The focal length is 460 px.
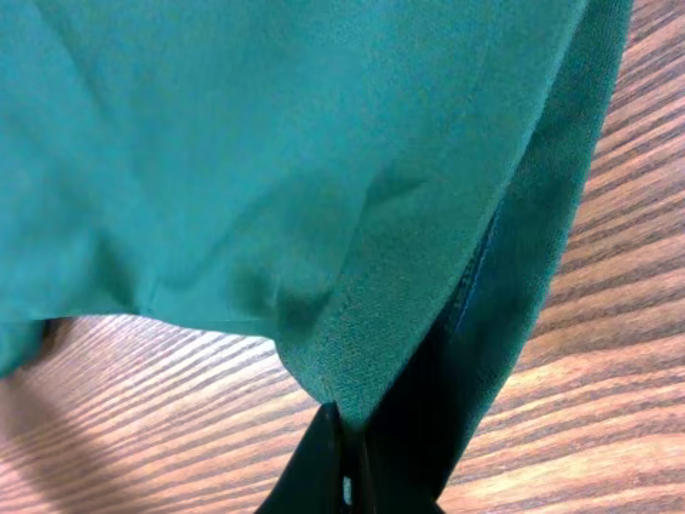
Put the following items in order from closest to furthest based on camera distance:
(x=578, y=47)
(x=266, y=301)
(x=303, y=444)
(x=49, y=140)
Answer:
(x=303, y=444)
(x=578, y=47)
(x=266, y=301)
(x=49, y=140)

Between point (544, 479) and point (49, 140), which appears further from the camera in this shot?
point (49, 140)

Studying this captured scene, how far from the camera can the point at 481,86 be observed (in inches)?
5.02

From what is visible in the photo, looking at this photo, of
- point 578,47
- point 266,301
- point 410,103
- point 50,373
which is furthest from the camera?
point 50,373

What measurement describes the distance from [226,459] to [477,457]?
130 millimetres

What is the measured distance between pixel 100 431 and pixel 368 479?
279 mm

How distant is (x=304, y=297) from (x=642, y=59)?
12.5 centimetres

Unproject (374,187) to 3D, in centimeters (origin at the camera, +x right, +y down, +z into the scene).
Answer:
(1.1, -2.3, 15.1)

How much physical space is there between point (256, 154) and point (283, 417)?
114mm

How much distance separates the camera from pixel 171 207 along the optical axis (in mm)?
194

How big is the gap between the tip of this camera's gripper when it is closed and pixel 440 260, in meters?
0.049

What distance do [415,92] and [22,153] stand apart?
0.609 feet

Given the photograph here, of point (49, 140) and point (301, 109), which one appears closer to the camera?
point (301, 109)

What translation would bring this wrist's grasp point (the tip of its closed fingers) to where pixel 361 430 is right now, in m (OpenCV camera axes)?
(0.000, -0.005, -0.017)

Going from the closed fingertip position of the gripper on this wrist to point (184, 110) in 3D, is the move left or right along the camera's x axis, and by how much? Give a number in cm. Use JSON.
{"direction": "left", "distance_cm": 6.1}

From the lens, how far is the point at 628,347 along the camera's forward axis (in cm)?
13.0

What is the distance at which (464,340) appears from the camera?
0.118 meters

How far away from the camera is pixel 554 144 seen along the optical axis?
11.9cm

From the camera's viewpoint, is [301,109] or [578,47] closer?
[578,47]

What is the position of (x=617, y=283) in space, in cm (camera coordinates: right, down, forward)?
(7.8, 0.7, 12.8)

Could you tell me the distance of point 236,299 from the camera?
0.192 m

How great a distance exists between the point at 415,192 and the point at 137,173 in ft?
0.397

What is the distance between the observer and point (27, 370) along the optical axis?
0.312 meters

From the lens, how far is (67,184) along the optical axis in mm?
213

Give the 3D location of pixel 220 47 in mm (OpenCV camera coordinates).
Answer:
(-41, -71, 157)

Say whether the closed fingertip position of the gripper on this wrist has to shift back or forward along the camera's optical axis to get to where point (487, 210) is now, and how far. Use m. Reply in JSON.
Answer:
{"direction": "forward", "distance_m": 0.028}

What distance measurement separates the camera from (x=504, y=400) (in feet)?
0.501
